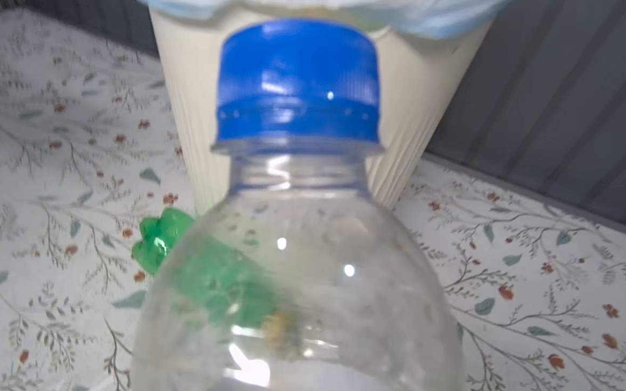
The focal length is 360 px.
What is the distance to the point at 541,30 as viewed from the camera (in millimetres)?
436

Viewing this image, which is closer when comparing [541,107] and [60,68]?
[541,107]

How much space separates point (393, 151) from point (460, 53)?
0.227ft

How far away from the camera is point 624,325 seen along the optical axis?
389mm

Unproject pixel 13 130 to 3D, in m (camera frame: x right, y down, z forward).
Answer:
(-0.384, -0.077, 0.454)

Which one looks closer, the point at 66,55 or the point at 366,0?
the point at 366,0

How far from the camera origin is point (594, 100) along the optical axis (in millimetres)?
457

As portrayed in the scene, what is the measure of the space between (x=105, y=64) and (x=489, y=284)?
62.8cm

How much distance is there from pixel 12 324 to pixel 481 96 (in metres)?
0.574

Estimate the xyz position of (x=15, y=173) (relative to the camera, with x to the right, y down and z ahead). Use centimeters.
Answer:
(-34.5, -2.3, 40.8)

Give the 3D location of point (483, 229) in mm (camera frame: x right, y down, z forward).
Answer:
(212, 41, 456)

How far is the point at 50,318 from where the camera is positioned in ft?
0.999

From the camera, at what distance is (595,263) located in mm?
445

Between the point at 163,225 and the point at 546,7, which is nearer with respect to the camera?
the point at 163,225

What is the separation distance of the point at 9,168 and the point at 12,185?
2.8 cm

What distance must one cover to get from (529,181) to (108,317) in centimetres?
56.7

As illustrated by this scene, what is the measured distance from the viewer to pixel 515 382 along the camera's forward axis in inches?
12.96

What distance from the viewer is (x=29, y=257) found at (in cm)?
34.0

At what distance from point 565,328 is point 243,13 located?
1.359ft

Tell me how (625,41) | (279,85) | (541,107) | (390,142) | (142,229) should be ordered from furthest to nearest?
(541,107), (625,41), (142,229), (390,142), (279,85)

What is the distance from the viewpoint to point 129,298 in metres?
0.328

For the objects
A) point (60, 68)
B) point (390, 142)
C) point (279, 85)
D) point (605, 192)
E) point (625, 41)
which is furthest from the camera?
point (60, 68)

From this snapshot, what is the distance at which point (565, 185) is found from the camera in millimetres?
530
